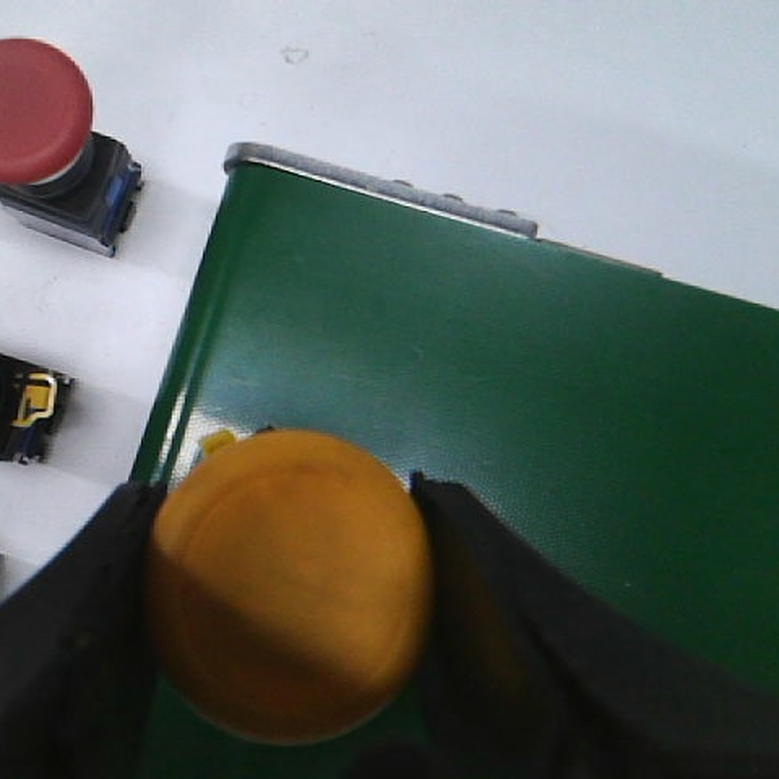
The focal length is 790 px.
Question: If a divider is placed between the red button seen at (17, 109) and the yellow button seen at (288, 575), on which side of it in the image does the yellow button seen at (288, 575) end up, right or left?
Answer: right

Question: With columns numbered from the left edge, is the column shift that would bring the red button seen at (17, 109) to the centre negative or positive?
Answer: positive

